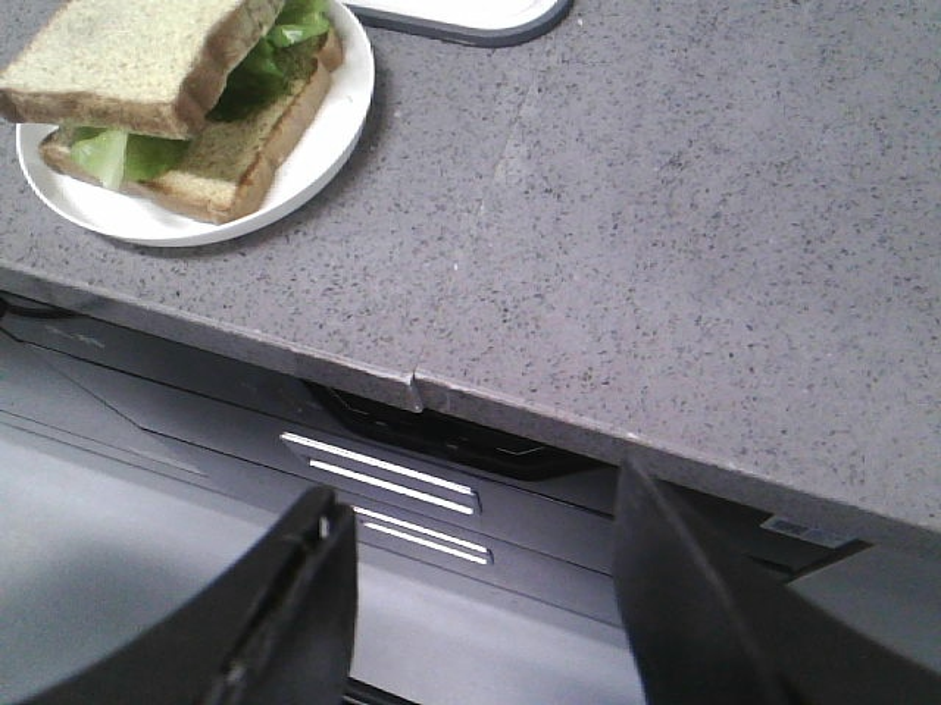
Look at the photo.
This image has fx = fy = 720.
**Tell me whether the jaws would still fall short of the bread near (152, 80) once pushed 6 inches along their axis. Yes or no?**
yes

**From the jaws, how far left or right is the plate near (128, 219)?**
6.7 inches to the left

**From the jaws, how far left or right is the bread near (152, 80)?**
5.4 inches to the left

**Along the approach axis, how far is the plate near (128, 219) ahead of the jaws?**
10.0 inches

